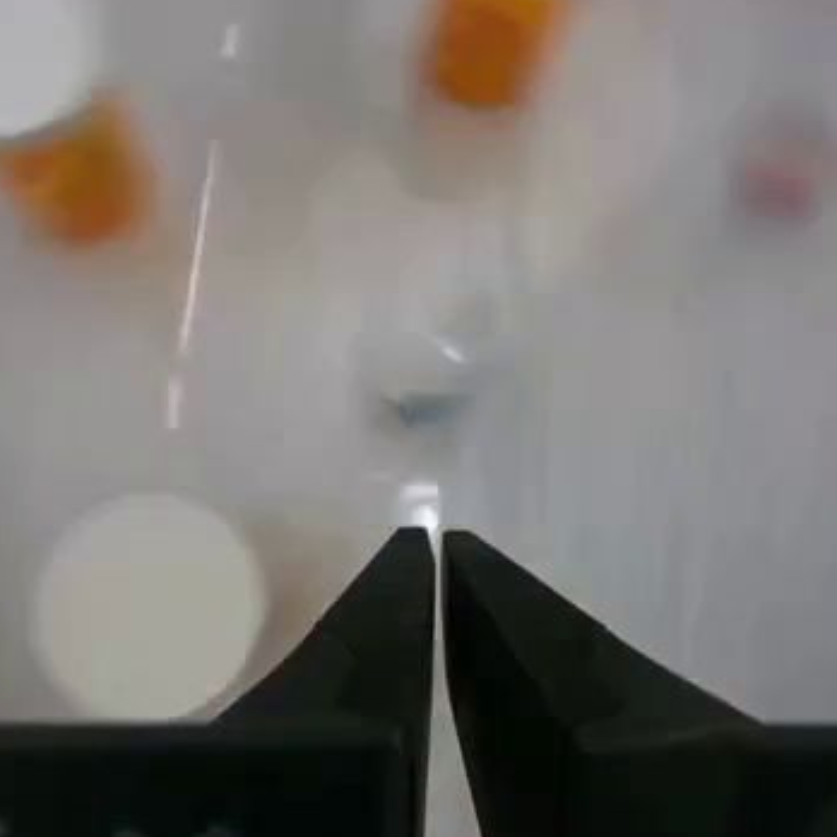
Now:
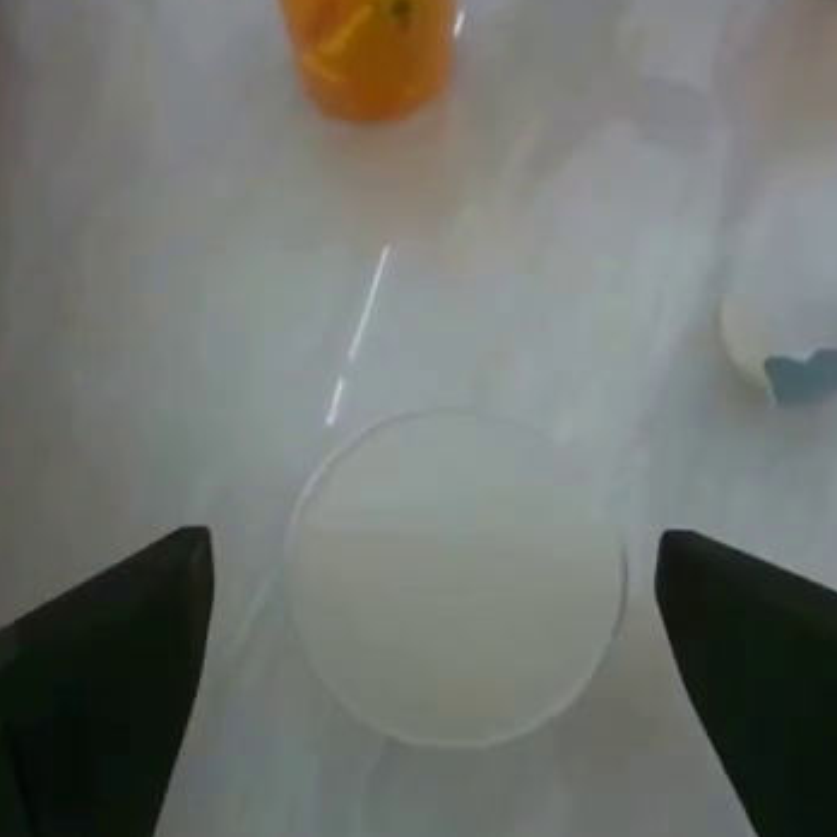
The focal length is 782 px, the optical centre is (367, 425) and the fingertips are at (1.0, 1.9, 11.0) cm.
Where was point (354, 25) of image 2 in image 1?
[59, 170]
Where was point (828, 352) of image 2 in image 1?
[409, 393]
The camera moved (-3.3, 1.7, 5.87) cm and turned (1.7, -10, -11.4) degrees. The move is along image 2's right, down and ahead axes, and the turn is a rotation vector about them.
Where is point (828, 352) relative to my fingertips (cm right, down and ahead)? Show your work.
Match in image 1: (409, 393)
Lens distortion: small
With the camera's turn undone = (409, 393) rotated by (-1.7, 10, 11.4) degrees = (551, 439)
Shift in x = 551 - 828 = -277 px
Pixels from centre = 551 - 367 = 184 px
Depth = (focal length * move right - pixels from centre * move ahead) / shift = (782 * (-3.3) - 184 * 5.87) / (-277) = (-2580.6 - 1080.08) / (-277) = -3660.68 / (-277) = 13.2 cm
Right of the camera = (x - centre x) * depth / focal length = (828 - 367) * 13.2 / 782 = 7.8 cm
Down from the camera = (y - centre y) * depth / focal length = (352 - 425) * 13.2 / 782 = -1.2 cm
From the fingertips = (right, down, depth) - fingertips = (7.8, -1.2, 13.2) - (1.0, 1.9, 11.0) = (6.8, -3.1, 2.2) cm
Between the fingers? no
